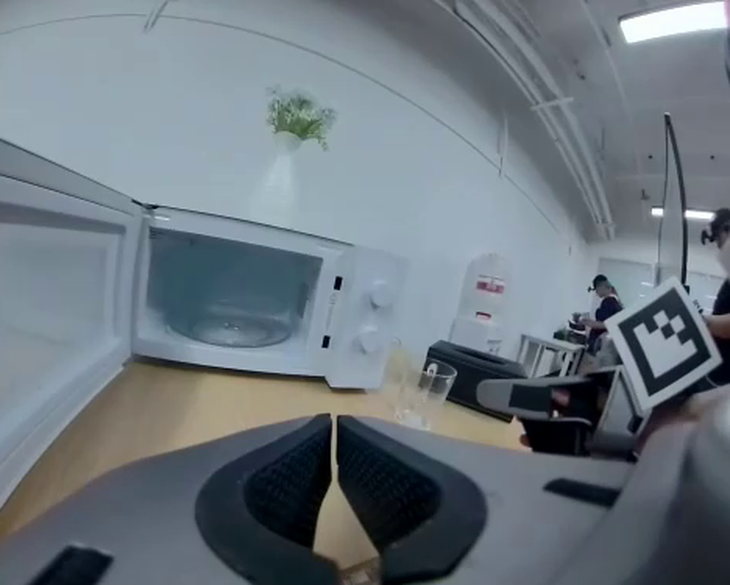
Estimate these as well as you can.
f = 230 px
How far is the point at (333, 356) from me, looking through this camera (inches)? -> 15.2 in
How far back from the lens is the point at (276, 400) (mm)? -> 322 mm
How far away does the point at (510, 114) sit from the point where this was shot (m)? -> 1.993 m
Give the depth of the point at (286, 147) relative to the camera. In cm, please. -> 41.1 cm
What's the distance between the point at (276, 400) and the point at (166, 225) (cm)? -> 31.6 cm
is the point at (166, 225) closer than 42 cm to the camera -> yes
